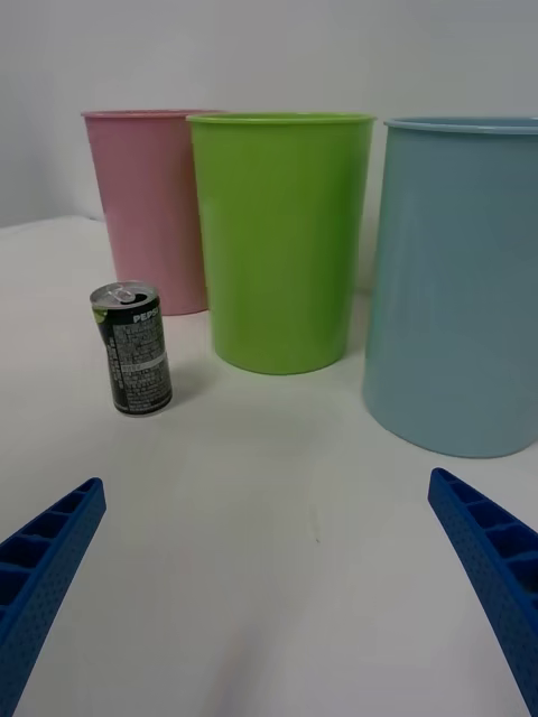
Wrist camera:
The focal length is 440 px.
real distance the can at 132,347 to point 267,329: 13 cm
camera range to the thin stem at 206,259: No thin stem visible
